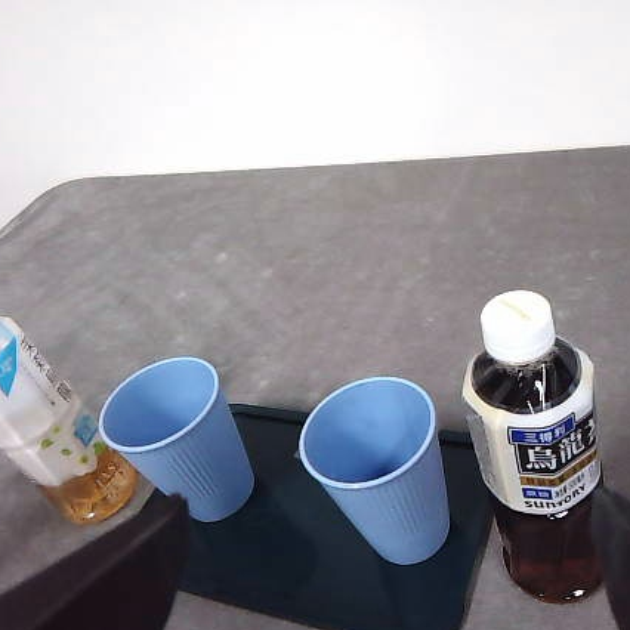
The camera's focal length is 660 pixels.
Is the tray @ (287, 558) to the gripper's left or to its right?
left
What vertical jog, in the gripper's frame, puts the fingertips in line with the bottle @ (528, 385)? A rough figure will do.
5 centimetres down
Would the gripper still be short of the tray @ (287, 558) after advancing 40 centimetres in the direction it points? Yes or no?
no
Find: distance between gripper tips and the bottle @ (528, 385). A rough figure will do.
approx. 18 centimetres
